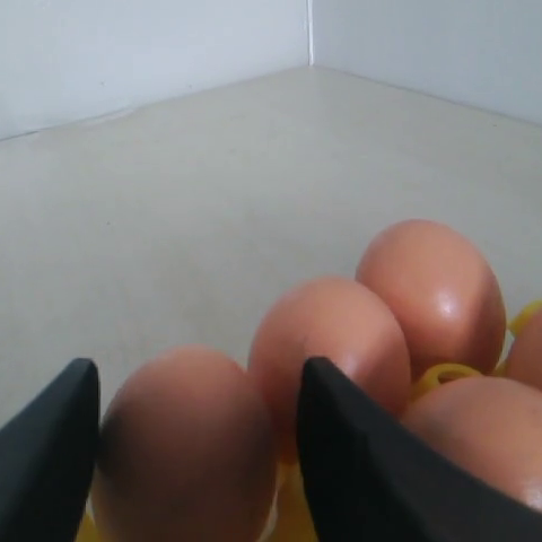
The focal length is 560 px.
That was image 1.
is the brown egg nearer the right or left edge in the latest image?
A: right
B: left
B

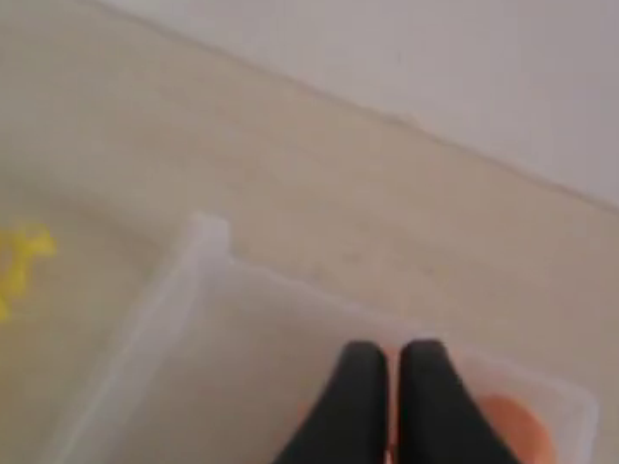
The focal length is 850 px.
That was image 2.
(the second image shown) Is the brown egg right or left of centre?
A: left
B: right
B

